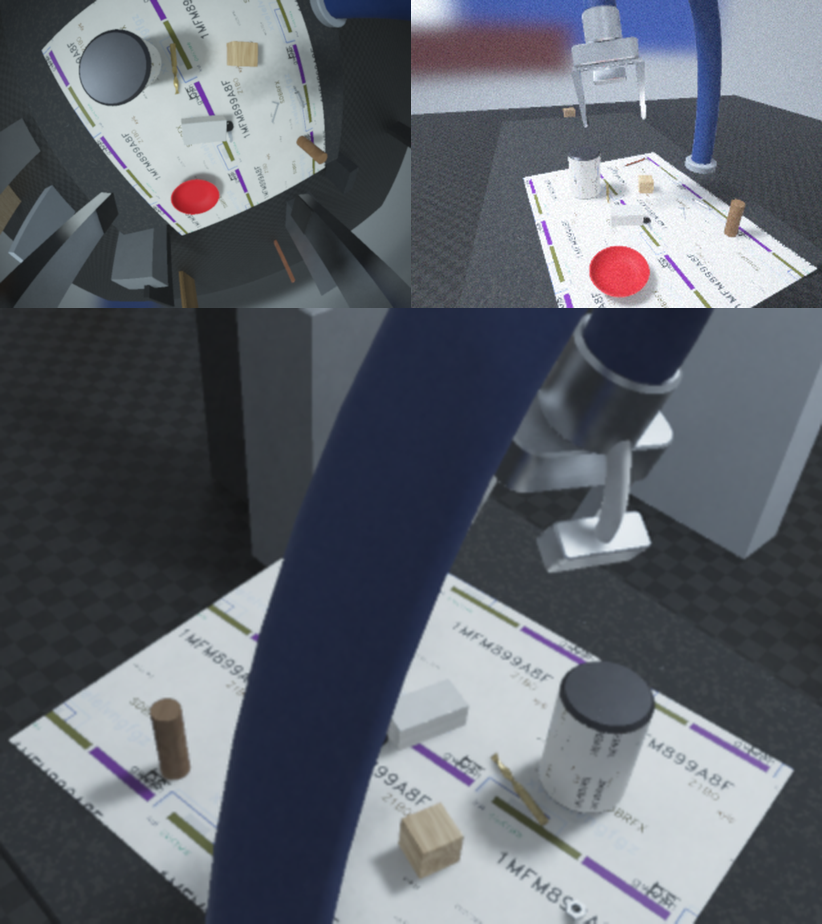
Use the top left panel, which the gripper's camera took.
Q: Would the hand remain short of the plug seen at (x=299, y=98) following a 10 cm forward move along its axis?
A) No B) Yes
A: B
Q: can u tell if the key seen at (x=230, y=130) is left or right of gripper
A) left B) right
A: B
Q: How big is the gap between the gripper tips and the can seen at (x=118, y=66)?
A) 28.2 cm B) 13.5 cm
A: B
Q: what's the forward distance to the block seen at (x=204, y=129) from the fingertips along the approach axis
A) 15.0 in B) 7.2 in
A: B
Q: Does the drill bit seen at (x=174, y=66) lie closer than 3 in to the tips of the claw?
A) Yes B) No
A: B
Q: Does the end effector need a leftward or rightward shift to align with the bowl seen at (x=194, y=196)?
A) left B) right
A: A
